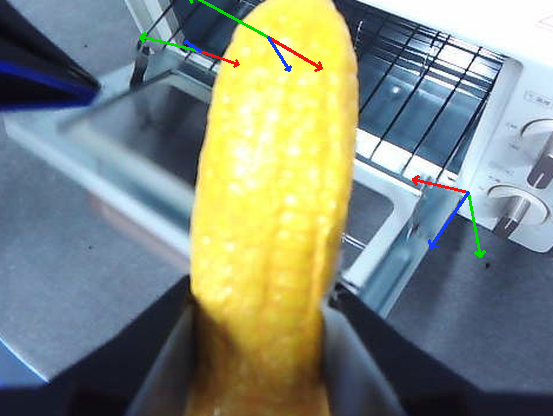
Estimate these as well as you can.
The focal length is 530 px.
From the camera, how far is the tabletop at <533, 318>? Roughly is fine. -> I'd estimate 39 cm.
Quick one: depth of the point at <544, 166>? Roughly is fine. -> Maybe 27 cm.
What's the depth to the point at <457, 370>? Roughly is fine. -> It's roughly 38 cm from the lens.
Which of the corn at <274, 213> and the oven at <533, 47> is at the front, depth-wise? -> It looks like the corn is nearer.
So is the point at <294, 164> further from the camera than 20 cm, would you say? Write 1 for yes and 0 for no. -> 0
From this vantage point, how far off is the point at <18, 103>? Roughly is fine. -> 19 cm.
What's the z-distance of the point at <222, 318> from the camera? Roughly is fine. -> 11 cm from the camera.
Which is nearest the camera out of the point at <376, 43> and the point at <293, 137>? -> The point at <293, 137> is nearer the lens.
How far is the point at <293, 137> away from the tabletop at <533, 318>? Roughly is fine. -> Best guess: 35 cm.
